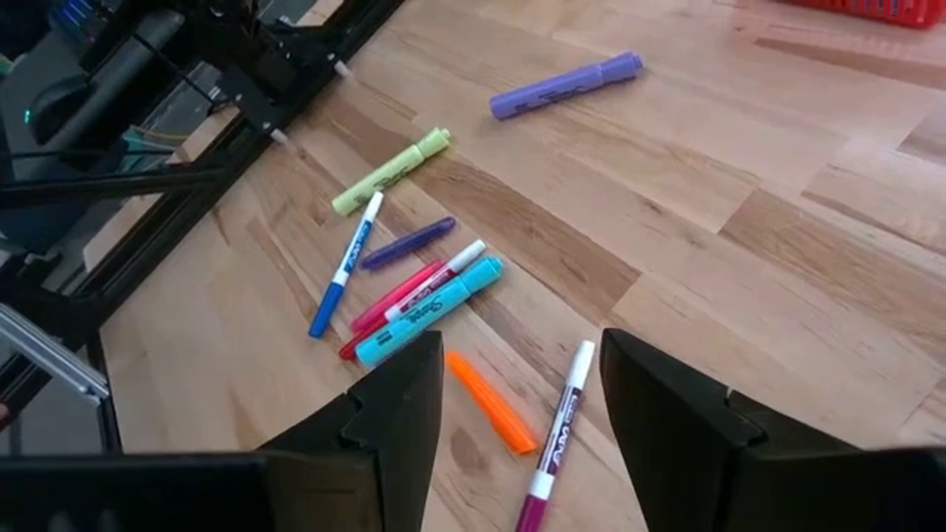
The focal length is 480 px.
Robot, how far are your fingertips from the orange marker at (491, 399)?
196mm
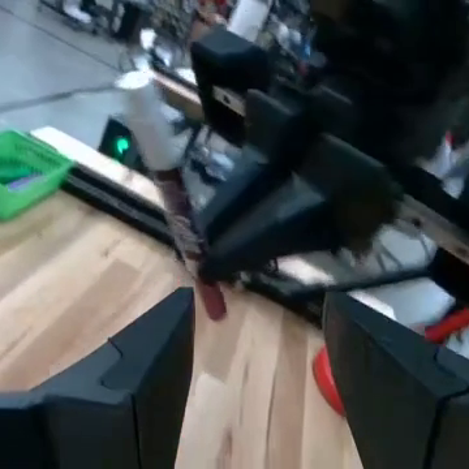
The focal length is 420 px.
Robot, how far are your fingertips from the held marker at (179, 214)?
55mm
